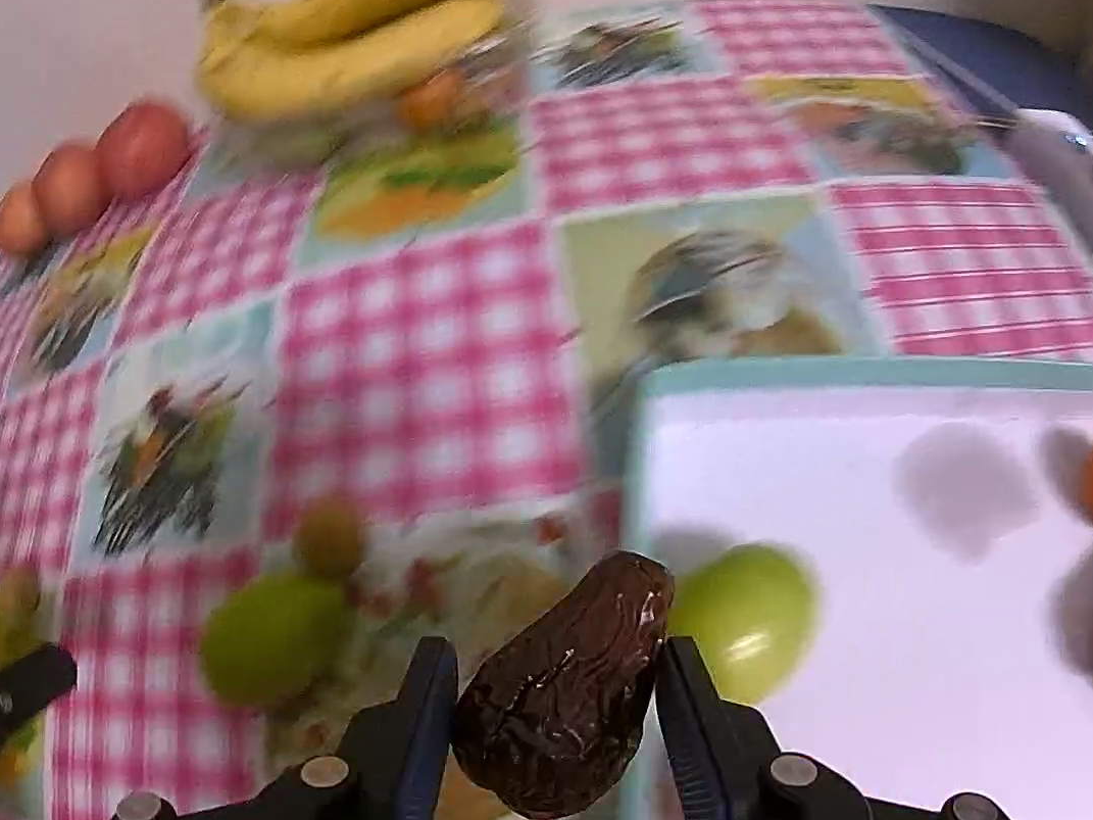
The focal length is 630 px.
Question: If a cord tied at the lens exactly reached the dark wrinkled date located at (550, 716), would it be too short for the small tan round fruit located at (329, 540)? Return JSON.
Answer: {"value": "yes"}

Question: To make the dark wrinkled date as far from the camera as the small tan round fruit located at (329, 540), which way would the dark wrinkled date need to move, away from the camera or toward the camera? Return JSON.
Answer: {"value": "away from the camera"}

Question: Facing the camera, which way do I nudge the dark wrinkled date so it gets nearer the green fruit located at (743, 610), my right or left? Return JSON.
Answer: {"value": "left"}

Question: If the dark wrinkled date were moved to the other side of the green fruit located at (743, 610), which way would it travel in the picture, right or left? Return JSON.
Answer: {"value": "right"}

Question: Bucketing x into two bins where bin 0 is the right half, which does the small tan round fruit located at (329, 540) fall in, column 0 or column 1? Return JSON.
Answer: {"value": "column 1"}

